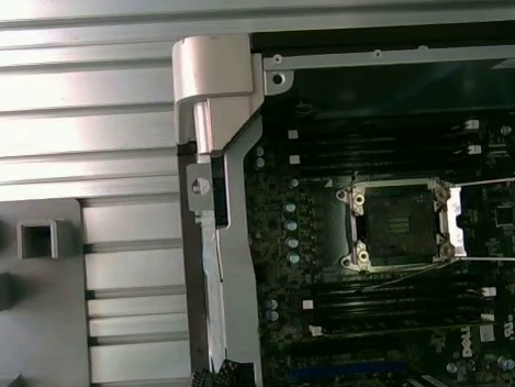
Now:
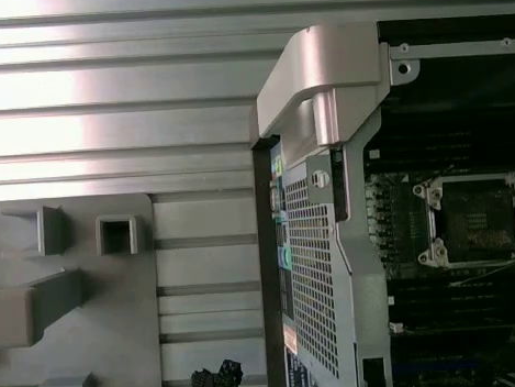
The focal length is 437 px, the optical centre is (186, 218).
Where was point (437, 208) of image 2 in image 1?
[359, 213]
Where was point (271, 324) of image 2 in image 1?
[196, 327]
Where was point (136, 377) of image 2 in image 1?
[64, 380]
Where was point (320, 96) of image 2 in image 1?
[198, 105]
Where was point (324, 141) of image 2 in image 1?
[203, 149]
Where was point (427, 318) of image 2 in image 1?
[349, 321]
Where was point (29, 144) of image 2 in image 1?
out of view
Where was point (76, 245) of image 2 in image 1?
[7, 249]
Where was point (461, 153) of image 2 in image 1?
[384, 158]
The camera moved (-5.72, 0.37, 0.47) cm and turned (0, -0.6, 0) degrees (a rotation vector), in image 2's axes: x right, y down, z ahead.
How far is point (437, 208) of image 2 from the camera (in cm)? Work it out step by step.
In image 1: (359, 213)
Lens distortion: small
With the camera's turn undone = (359, 213) rotated by (0, 0.6, 0) degrees = (364, 213)
Shift in x = 364 - 437 = -73 px
Pixels from centre = 364 - 186 = 178 px
Depth = (focal length * move right - pixels from centre * move ahead) / shift = (437 * (-5.72) - 178 * 0.47) / (-73) = (-2499.64 - 83.66) / (-73) = -2583.3 / (-73) = 35.4 cm
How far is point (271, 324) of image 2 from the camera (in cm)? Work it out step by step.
In image 1: (196, 327)
Lens distortion: small
With the camera's turn undone = (196, 327) rotated by (0, 0.6, 0) degrees = (201, 327)
Shift in x = 201 - 271 = -70 px
Pixels from centre = 201 - 186 = 15 px
Depth = (focal length * move right - pixels from centre * move ahead) / shift = (437 * (-5.72) - 15 * 0.47) / (-70) = (-2499.64 - 7.05) / (-70) = -2506.69 / (-70) = 35.8 cm
